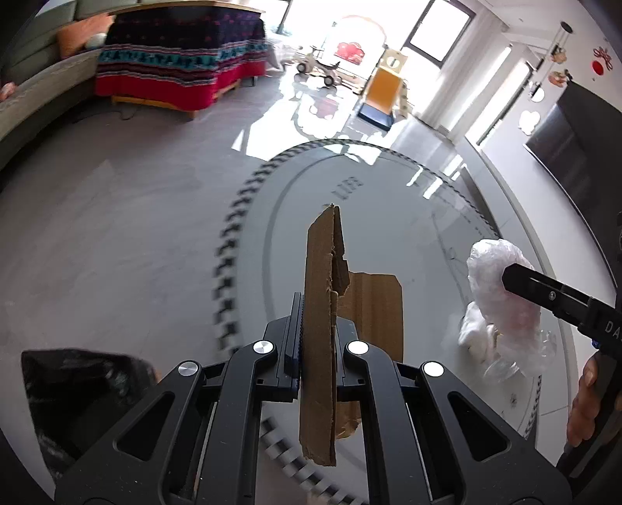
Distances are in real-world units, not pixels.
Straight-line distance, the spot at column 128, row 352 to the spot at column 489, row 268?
My estimate is 71.5 cm.

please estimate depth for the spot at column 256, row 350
Close to 7.4 cm.

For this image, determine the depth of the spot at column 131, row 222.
It's 64.3 cm away.

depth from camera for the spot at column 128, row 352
Somewhere near 44.1 cm.

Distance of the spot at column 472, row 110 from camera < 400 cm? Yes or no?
yes

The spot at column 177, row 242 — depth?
That's 67.8 cm.

